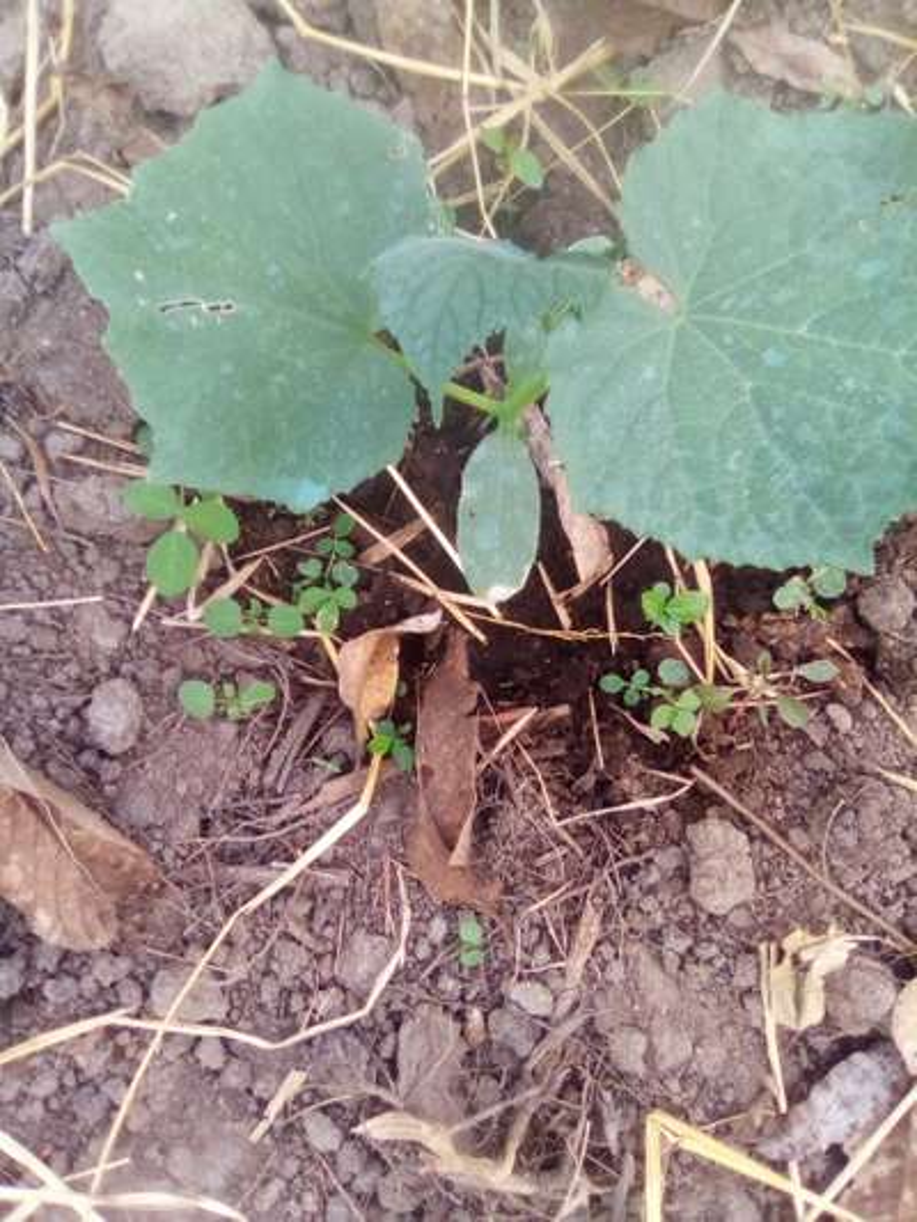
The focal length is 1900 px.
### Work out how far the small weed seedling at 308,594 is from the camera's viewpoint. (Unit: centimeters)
approx. 40.4 centimeters

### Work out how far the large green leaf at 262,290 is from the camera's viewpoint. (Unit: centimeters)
approx. 37.2 centimeters

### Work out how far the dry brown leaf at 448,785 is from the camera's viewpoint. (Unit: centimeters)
approx. 39.6 centimeters

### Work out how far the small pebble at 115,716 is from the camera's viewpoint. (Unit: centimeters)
approx. 39.6 centimeters

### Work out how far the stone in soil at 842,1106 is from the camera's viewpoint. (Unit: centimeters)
approx. 39.3 centimeters

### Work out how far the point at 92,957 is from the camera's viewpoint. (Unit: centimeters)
approx. 38.7 centimeters

